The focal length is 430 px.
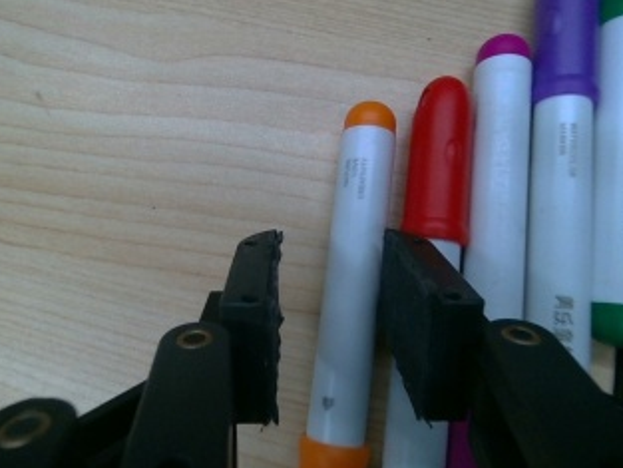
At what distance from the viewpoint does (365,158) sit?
0.117 meters

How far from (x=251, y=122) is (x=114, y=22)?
0.195 feet

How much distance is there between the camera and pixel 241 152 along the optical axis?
13.1 cm

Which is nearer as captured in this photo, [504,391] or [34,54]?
[504,391]

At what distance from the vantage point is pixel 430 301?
2.75 inches

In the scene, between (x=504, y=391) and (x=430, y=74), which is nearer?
(x=504, y=391)

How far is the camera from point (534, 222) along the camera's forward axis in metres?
0.114

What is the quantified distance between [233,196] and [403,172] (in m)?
0.051

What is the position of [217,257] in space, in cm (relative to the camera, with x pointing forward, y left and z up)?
(12.4, 2.7, -0.7)

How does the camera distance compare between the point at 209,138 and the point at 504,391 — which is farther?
the point at 209,138

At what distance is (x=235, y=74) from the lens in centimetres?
13.6

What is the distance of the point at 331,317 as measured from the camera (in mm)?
98

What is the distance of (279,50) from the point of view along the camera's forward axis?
0.138m

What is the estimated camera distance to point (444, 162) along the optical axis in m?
0.114

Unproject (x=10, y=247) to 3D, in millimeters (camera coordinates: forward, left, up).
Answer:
(125, 90, -4)

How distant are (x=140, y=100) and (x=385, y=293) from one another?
0.098 meters
